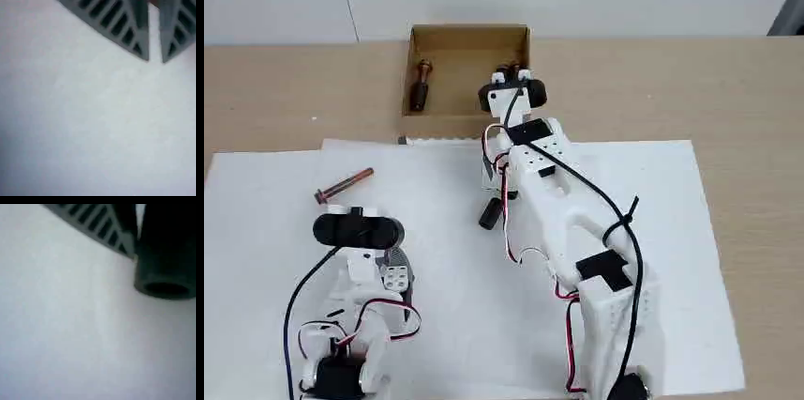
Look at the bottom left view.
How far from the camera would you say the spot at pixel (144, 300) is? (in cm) It's 14.9 centimeters away.
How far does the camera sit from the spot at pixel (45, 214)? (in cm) Its depth is about 14.6 centimeters.
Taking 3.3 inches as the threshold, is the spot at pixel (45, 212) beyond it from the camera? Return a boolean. true
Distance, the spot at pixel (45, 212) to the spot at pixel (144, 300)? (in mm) Roughly 104 millimeters.
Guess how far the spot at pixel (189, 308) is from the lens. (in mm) Close to 144 millimeters.
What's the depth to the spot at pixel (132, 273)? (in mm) About 145 millimeters from the camera.
